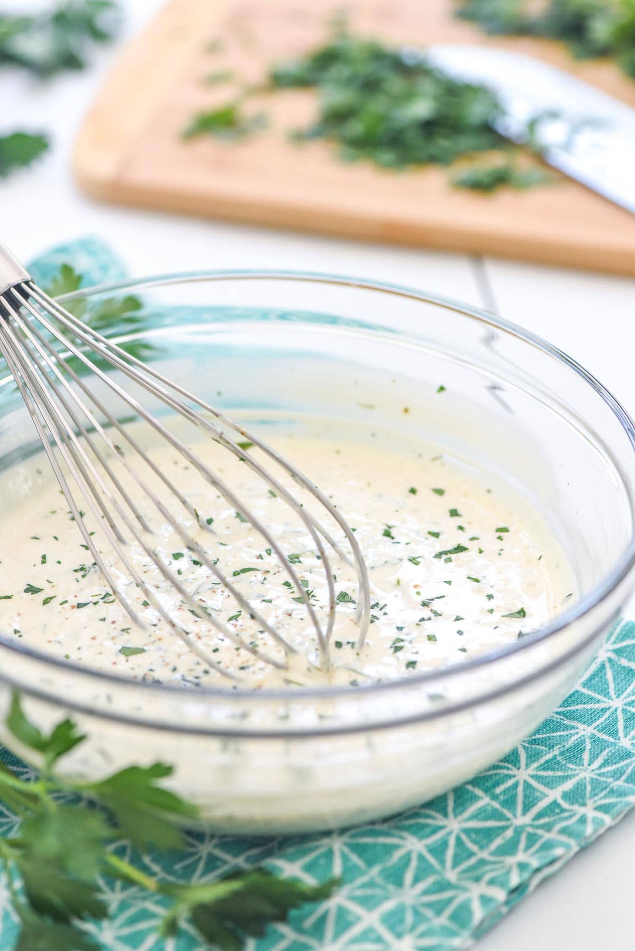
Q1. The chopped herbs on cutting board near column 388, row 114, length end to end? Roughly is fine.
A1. 0.16 meters

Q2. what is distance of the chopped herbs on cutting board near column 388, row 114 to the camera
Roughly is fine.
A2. 0.77 meters

